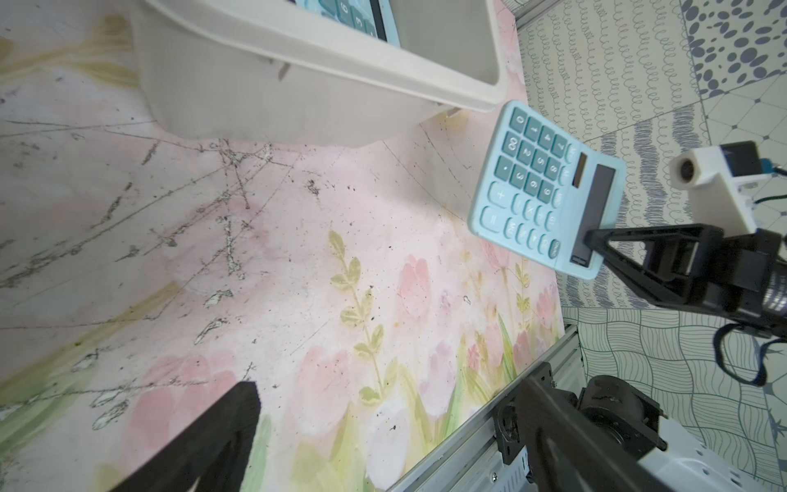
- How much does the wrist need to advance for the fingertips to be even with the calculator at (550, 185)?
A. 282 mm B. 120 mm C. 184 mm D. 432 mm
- C
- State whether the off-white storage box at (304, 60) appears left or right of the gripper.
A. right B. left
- B
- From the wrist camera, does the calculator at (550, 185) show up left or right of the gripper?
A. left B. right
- B
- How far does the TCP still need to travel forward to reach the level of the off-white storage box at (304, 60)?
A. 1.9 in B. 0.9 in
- A
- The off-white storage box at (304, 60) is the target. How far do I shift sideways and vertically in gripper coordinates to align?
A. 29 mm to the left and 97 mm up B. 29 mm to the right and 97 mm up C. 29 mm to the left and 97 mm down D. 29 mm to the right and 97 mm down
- A
